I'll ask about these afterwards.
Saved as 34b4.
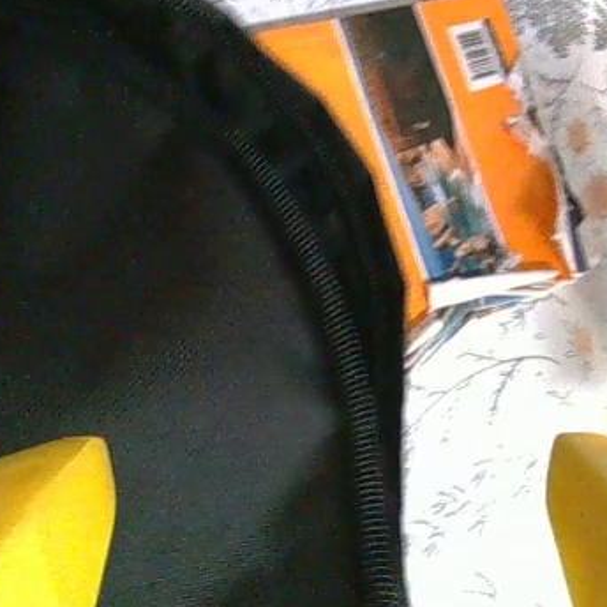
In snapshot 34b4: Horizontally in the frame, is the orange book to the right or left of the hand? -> right
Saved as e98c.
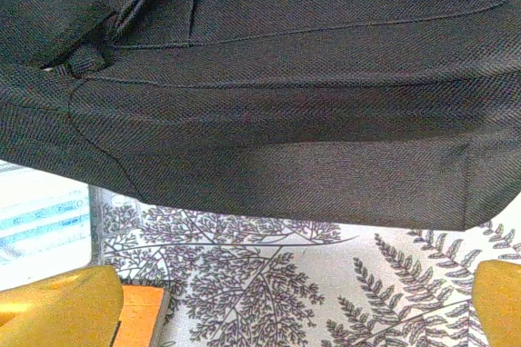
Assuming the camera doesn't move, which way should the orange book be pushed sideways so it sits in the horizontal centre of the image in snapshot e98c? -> right
